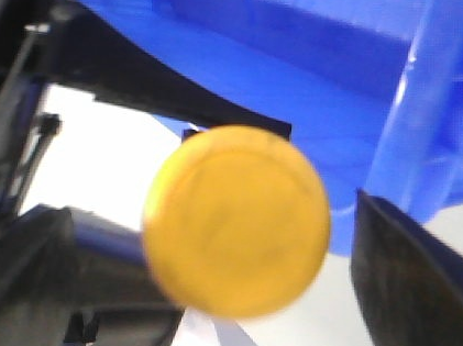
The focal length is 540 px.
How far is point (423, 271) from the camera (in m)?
0.08
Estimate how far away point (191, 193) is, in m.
0.11
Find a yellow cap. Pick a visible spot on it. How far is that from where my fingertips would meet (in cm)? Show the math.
Where the fingertips would meet: at (216, 243), depth ≈ 11.7 cm
Yellow cap: at (235, 238), depth ≈ 10.6 cm
Forward = object depth − fingertip depth = 10.6 − 11.7 = -1.1 cm
Right of the fingertips ≈ 0.4 cm
Down from the fingertips ≈ -0.4 cm
Straight-line distance = √(forward² + right² + down²) = √((-1.1)² + 0.4² + (-0.4)²) = 1.2 cm
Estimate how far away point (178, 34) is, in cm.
49.3
